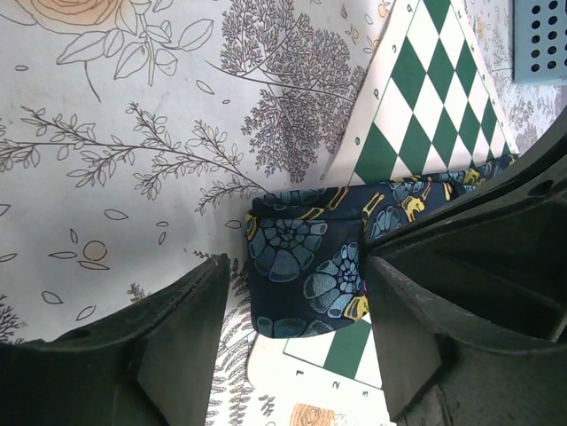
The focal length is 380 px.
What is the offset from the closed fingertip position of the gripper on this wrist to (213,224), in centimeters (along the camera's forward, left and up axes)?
(1.7, 3.5, 1.6)

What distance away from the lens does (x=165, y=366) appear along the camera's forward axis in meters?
0.08

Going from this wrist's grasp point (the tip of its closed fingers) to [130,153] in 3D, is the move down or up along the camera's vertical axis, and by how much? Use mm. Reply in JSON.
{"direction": "up", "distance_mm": 42}

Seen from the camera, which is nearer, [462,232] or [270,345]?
[462,232]

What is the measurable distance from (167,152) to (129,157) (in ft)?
0.05

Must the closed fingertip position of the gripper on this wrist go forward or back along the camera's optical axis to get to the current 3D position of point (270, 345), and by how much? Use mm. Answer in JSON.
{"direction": "forward", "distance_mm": 43}

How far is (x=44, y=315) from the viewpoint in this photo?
12.5cm

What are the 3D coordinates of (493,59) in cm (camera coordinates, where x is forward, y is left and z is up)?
(38.1, -21.6, 15.9)

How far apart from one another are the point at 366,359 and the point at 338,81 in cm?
17.9

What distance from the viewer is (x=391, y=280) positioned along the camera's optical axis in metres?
0.11

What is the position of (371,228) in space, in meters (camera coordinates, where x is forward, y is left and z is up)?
(0.225, -0.053, -0.009)

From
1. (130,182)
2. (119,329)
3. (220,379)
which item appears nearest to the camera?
(119,329)

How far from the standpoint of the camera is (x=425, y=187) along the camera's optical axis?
264mm

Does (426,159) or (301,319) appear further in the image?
(426,159)

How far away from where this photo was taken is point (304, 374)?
0.21 meters

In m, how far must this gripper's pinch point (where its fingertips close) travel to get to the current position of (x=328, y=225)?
0.02

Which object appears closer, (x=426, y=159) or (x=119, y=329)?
(x=119, y=329)

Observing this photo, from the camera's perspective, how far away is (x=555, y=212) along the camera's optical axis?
130 millimetres

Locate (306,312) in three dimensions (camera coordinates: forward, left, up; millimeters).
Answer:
(155, -9, -41)

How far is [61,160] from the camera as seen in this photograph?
0.411 ft

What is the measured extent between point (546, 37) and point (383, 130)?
0.29 meters

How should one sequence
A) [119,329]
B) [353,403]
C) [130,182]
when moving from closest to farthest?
[119,329]
[130,182]
[353,403]

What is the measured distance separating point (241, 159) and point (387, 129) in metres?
0.12

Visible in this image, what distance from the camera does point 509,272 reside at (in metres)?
0.14

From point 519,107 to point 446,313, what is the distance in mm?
468

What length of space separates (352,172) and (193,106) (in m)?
0.11

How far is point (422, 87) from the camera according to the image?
280 millimetres
